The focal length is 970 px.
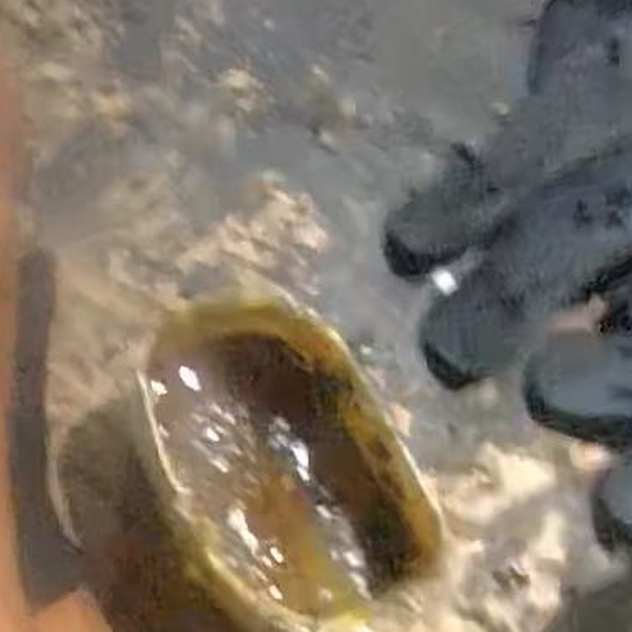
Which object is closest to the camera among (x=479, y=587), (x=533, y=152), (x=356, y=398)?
(x=356, y=398)

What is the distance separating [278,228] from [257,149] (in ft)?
0.200

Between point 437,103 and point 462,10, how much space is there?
0.289ft

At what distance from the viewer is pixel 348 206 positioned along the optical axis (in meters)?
0.694

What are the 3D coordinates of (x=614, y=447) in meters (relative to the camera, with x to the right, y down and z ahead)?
(0.198, 0.089, 0.662)

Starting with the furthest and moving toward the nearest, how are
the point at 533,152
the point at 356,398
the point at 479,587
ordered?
the point at 533,152, the point at 479,587, the point at 356,398

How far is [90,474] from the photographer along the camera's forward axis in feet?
1.968

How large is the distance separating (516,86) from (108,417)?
376mm

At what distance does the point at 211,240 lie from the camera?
2.182 ft

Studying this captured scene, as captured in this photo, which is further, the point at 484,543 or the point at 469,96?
the point at 469,96

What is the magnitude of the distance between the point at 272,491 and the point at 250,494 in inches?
0.53

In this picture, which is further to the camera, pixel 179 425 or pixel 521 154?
pixel 521 154

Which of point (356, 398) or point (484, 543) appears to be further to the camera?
point (484, 543)

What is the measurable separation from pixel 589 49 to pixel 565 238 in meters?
0.140

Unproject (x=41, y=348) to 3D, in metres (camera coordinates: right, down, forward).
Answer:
(-0.176, 0.020, 0.607)

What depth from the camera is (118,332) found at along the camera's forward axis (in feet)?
2.069

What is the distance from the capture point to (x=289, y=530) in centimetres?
57.0

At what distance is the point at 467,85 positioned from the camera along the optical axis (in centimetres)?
72.7

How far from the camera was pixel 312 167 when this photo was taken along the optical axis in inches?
27.47

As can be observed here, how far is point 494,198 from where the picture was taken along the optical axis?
0.693m

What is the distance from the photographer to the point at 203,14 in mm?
719

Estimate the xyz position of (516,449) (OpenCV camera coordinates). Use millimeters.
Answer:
(134, 90, 659)

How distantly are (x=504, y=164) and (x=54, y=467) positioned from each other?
1.219ft
